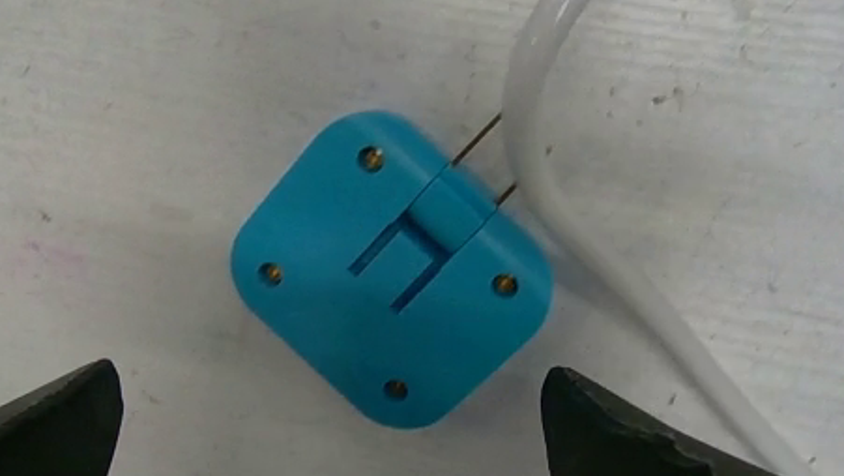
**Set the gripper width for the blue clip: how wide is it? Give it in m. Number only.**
0.064

